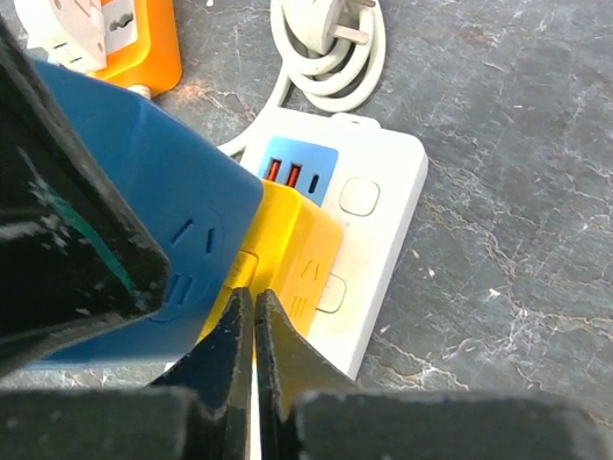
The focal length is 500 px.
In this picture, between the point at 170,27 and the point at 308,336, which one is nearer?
the point at 308,336

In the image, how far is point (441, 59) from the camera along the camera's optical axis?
243mm

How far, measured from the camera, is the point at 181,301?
0.12m

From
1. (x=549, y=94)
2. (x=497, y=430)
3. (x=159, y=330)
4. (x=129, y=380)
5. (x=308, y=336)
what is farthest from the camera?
(x=129, y=380)

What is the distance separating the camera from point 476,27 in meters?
0.24

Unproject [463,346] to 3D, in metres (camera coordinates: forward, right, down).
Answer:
(0.215, 0.065, 0.049)

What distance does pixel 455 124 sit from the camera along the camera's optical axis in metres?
0.23

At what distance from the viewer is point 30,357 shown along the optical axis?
77 millimetres

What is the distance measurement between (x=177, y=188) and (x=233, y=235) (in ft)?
0.10

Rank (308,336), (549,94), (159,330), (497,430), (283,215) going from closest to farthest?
(497,430)
(159,330)
(283,215)
(308,336)
(549,94)

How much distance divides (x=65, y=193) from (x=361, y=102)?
0.644ft

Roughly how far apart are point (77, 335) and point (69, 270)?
0.042ft

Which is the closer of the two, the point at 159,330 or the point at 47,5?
the point at 159,330

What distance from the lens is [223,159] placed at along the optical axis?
0.12m

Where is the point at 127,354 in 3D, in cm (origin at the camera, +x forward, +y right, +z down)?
(11.1, -4.1, 2.9)

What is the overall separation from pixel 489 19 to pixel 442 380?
164mm

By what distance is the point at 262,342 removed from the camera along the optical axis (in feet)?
0.33

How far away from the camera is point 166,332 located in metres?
0.12

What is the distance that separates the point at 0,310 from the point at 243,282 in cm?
8.3

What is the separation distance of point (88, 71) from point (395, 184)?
0.17 m

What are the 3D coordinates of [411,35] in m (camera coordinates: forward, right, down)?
(0.251, 0.050, -0.094)

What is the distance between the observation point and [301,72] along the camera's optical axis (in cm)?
24.4

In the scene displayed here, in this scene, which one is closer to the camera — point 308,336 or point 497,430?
point 497,430
